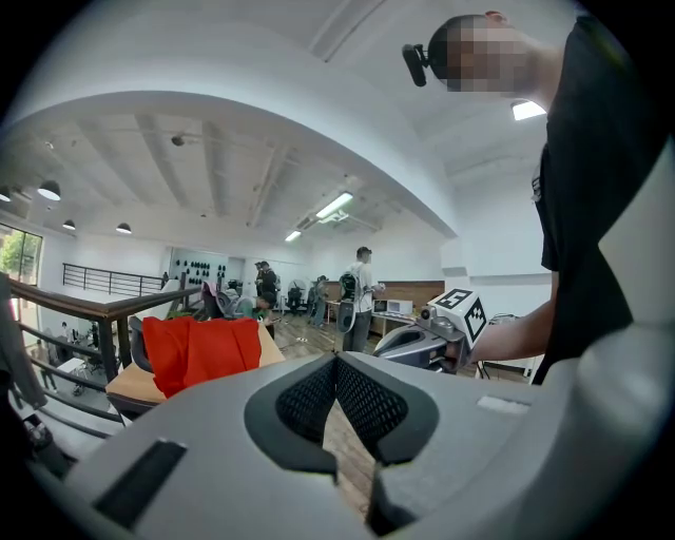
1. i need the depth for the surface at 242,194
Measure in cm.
That's 382.1 centimetres.
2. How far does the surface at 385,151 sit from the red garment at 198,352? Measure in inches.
roughly 69.7 inches
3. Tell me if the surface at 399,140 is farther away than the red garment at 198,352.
Yes.
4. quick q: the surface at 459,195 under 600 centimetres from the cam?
Yes.
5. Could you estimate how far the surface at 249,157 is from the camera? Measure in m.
I'd estimate 2.547 metres.
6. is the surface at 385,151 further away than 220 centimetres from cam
No.
